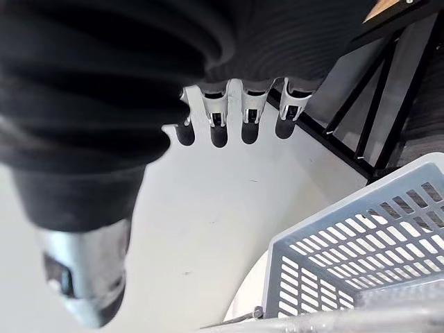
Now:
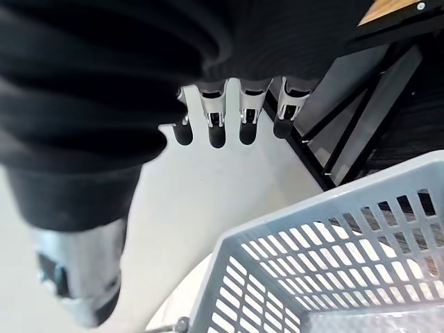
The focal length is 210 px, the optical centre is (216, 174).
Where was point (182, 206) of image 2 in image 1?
[226, 219]
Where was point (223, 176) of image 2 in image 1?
[257, 184]
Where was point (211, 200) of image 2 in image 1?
[251, 208]
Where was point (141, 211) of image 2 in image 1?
[193, 231]
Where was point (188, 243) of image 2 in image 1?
[239, 251]
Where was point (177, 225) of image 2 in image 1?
[226, 236]
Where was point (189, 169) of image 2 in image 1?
[226, 185]
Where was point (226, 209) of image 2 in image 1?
[267, 213]
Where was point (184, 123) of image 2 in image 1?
on the gripper
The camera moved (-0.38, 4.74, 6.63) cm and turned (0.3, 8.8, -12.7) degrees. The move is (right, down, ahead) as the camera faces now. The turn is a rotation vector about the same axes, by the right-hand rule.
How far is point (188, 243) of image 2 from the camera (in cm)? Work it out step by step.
Match in image 1: (239, 251)
Lens distortion: small
With the camera's turn undone = (239, 251) rotated by (-0.3, -8.8, 12.7) degrees = (189, 252)
Shift in y = 252 - 243 = 9 px, too small to triangulate
Depth by eye ~ 61.0 cm
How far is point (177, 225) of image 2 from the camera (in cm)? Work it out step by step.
Match in image 1: (226, 236)
Lens distortion: small
With the camera's turn undone = (226, 236) rotated by (-0.3, -8.8, 12.7) degrees = (180, 235)
Shift in y = 235 - 225 = 10 px
Pixels from centre = 235 - 174 = 61 px
Depth = (focal length * move down - pixels from centre * move ahead) / shift = (210 * 4.74 - 61 * 6.63) / 10 = (995.4 - 404.43) / 10 = 590.97 / 10 = 59.1 cm
